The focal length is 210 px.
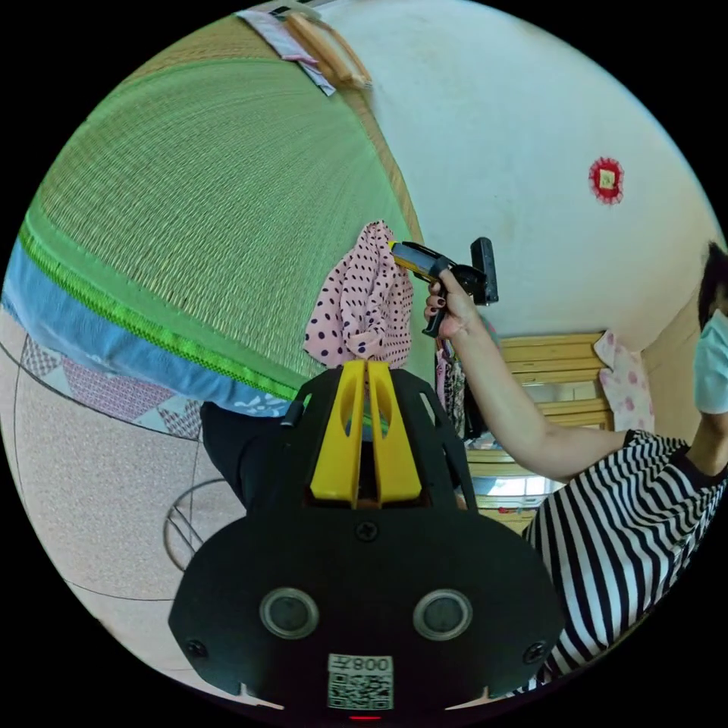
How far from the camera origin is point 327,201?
0.32m

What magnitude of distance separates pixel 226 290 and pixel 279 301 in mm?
69

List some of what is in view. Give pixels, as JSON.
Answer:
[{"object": "blue sheet", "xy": [83, 334]}, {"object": "hanging dress", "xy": [356, 304]}, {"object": "mat", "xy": [212, 198]}]

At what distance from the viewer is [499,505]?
1571mm

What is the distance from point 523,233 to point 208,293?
5.274 ft

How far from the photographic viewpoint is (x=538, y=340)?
1.82 meters

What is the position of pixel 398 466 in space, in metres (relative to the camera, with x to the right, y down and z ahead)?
(0.011, 0.033, 0.070)

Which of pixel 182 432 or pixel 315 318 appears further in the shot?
pixel 182 432

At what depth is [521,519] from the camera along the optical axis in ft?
4.52

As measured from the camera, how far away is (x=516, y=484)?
61.87 inches

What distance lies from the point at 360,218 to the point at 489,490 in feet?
7.65

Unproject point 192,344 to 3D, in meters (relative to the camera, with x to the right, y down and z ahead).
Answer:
(-0.137, -0.021, 0.134)

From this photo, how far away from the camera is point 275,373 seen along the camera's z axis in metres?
0.21

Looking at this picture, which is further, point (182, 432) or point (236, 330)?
point (182, 432)

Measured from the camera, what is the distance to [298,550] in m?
0.04

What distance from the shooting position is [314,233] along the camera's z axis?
287 millimetres

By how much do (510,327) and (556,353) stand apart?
0.59 metres

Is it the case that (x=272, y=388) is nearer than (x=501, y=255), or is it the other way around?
(x=272, y=388)
